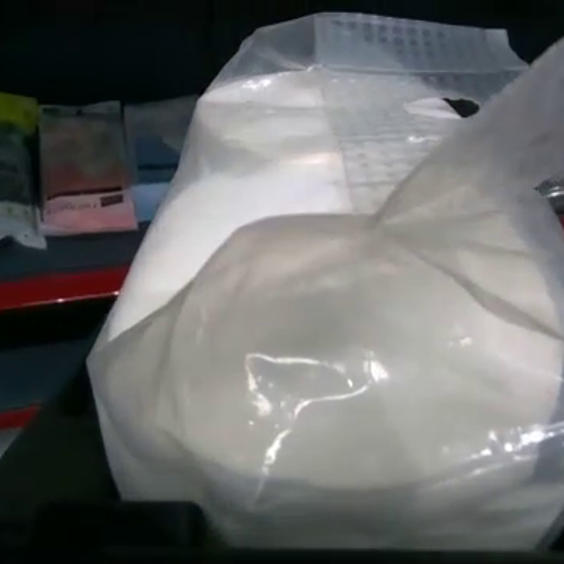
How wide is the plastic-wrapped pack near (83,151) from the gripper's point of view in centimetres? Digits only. 11.2
